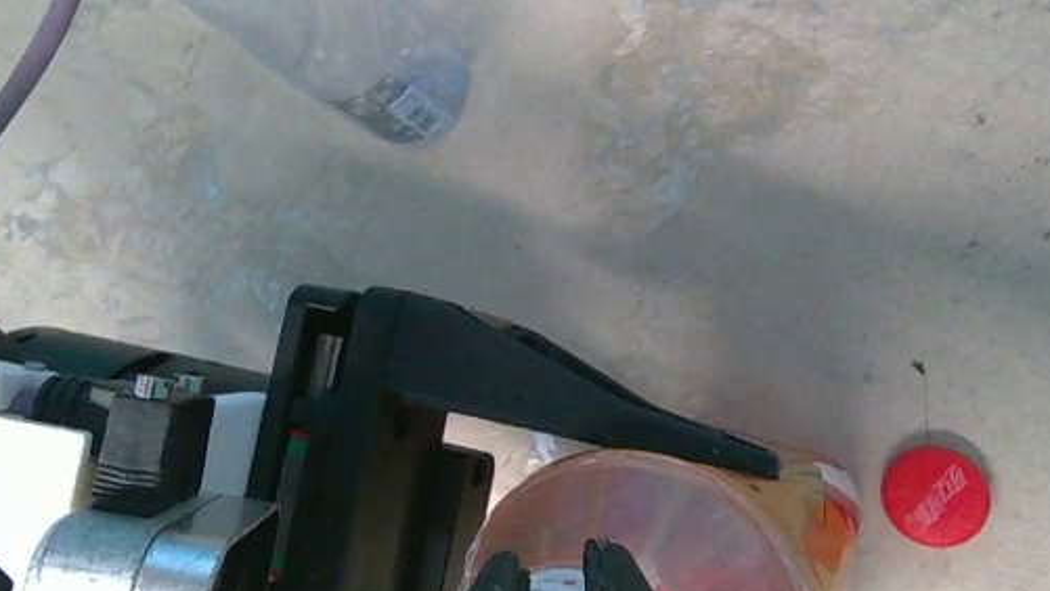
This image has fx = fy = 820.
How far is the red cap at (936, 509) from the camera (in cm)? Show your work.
True span ≈ 2.9 cm
Endpoints: (936, 445), (936, 545)
Apparent span = 545 - 445 = 100 px
Depth = focal length * true span / apparent span = 820 * 2.9 / 100 = 23.8 cm
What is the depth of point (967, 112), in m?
0.265
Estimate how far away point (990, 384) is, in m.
0.249
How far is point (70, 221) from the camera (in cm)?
42.1
